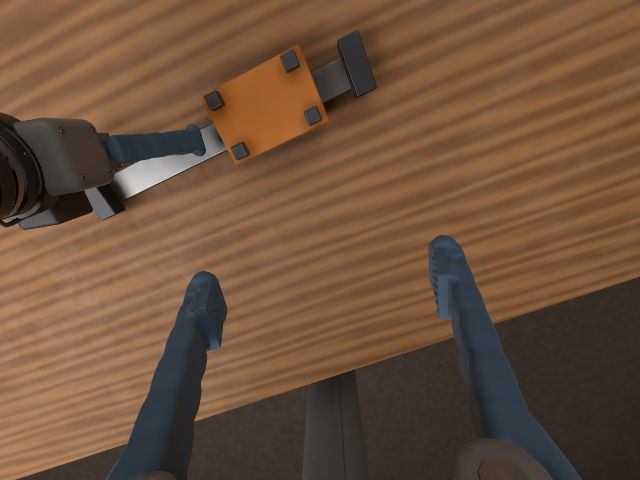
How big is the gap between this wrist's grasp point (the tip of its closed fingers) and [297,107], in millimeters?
217

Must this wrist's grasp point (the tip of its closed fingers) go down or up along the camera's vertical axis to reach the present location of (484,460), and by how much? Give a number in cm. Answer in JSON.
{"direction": "down", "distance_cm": 2.3}

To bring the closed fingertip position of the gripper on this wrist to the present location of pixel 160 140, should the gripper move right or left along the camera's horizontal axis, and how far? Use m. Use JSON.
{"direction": "left", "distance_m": 0.155}

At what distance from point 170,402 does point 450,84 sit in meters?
0.404

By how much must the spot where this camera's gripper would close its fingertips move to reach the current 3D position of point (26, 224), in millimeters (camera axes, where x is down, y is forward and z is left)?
(-34, 34, 217)

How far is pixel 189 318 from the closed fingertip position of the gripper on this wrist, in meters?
0.077

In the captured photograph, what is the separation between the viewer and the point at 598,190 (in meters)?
0.387

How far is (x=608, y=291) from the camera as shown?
4.425 ft

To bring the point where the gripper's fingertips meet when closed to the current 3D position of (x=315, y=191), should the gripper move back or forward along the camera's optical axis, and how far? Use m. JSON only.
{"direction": "forward", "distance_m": 0.217}

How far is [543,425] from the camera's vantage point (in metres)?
1.672

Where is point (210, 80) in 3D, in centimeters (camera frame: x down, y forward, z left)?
(-19.3, 34.6, 13.2)

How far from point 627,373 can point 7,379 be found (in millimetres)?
2472

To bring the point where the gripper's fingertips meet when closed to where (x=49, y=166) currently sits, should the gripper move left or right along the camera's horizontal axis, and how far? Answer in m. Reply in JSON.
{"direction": "left", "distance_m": 0.176}

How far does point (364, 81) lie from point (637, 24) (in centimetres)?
31.5

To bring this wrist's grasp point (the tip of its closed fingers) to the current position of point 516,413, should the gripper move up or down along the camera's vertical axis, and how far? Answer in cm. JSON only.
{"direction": "down", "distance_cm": 2.0}

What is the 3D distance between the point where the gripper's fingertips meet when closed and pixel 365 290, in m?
0.286

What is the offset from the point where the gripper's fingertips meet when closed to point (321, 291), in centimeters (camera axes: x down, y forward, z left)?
(5.9, 27.3, 0.0)

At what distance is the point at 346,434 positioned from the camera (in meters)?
0.669

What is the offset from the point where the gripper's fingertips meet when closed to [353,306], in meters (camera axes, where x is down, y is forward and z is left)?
(0.084, 0.282, -0.052)

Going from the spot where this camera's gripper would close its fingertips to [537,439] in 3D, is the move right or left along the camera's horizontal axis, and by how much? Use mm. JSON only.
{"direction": "right", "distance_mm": 46}
